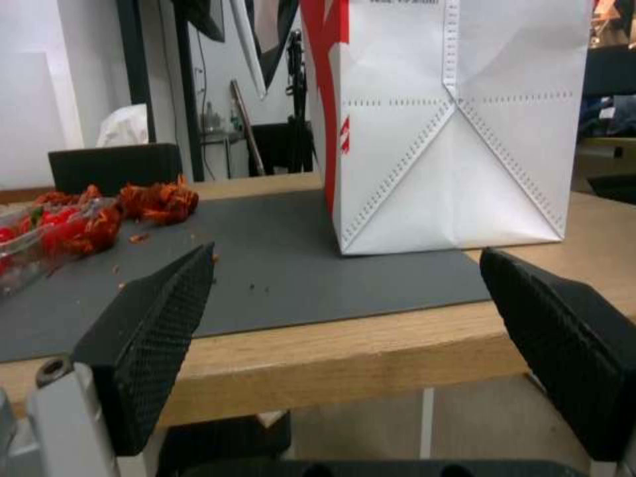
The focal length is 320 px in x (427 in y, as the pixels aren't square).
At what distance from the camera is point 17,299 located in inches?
10.45

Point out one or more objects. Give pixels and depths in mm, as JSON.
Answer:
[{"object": "bag", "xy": [458, 133], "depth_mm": 264}]

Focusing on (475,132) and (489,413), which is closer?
(475,132)

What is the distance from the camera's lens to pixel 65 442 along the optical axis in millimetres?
61

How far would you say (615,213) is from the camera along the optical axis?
0.34 meters

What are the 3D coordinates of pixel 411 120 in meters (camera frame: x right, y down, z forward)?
(0.076, -0.072, 0.262)

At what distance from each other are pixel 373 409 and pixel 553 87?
1.16 m

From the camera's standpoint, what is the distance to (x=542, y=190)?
10.62 inches

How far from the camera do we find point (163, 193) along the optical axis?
50.7 centimetres

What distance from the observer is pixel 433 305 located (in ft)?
0.67

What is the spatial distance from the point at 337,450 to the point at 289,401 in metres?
1.07

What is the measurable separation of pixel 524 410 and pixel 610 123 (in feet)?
2.61

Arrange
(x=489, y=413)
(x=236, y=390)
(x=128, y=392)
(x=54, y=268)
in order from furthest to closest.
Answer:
(x=489, y=413) → (x=54, y=268) → (x=236, y=390) → (x=128, y=392)

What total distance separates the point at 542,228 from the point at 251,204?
1.287 feet

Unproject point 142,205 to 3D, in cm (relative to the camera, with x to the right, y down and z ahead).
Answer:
(-26.5, -3.8, 48.2)

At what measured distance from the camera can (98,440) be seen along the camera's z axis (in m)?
0.06

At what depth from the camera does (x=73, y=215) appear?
34.0 centimetres

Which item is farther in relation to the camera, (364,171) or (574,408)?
(364,171)
